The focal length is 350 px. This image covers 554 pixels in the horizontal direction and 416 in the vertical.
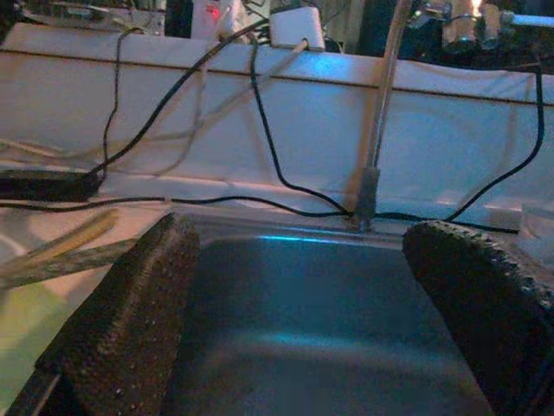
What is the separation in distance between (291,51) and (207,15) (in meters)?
0.157

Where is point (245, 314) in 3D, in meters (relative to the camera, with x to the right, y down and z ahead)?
(-0.045, 0.143, 0.469)

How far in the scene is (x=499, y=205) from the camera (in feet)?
1.769

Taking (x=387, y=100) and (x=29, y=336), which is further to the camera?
(x=387, y=100)

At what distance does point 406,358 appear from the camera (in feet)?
1.583

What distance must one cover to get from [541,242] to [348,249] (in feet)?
0.773

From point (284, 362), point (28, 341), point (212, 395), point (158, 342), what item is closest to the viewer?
point (158, 342)

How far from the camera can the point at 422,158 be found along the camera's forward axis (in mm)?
517

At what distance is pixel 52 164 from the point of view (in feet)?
1.721

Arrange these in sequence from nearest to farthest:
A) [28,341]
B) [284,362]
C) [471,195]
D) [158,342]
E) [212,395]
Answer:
1. [158,342]
2. [28,341]
3. [212,395]
4. [284,362]
5. [471,195]

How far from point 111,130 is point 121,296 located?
50.5 centimetres

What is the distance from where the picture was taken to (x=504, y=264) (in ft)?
0.227

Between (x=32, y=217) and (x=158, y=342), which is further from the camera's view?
(x=32, y=217)

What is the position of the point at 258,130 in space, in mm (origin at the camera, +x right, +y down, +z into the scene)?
(-29, -110, 507)

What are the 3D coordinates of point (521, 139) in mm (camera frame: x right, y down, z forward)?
(348, -97, 498)

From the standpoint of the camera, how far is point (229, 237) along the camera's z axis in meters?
0.446

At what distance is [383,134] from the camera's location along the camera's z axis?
1.657ft

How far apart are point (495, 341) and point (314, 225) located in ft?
1.432

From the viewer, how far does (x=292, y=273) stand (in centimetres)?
47.0

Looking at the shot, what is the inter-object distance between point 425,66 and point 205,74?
0.944 feet

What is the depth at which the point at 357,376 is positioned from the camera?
1.506 ft

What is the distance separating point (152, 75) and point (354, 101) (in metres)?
0.280
